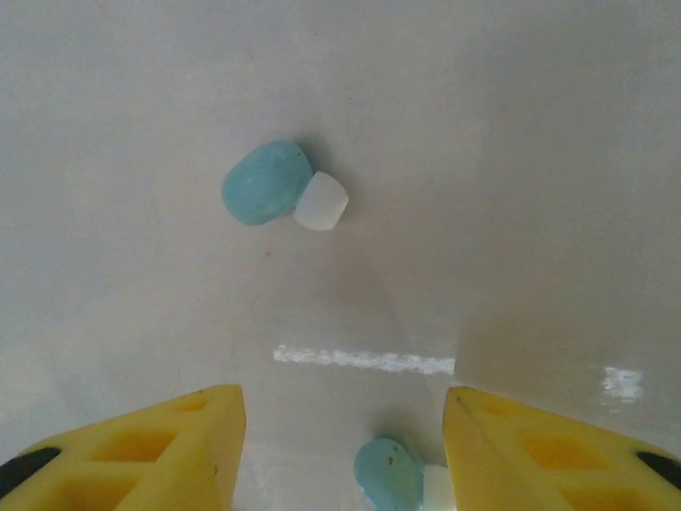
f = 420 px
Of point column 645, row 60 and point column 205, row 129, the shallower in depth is point column 645, row 60.
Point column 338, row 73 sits three inches from the camera.
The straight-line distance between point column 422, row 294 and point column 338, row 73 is two inches.
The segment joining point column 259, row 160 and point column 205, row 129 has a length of one inch.
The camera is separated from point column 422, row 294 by four inches.
